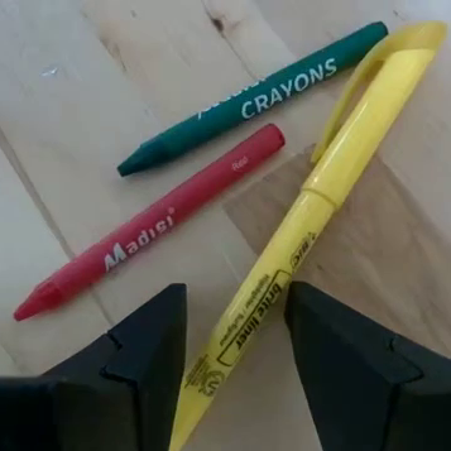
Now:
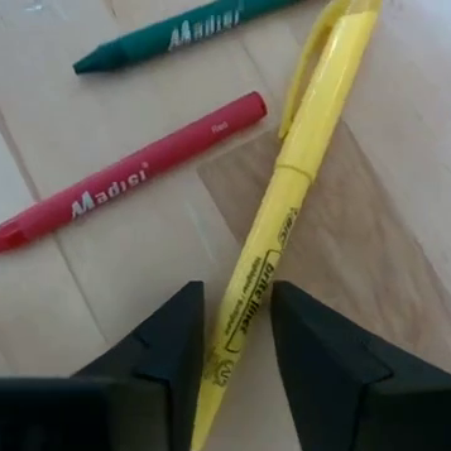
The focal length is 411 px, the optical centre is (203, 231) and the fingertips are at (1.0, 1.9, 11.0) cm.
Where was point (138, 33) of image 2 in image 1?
[175, 132]
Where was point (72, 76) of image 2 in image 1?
[117, 177]
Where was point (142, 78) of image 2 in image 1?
[183, 168]
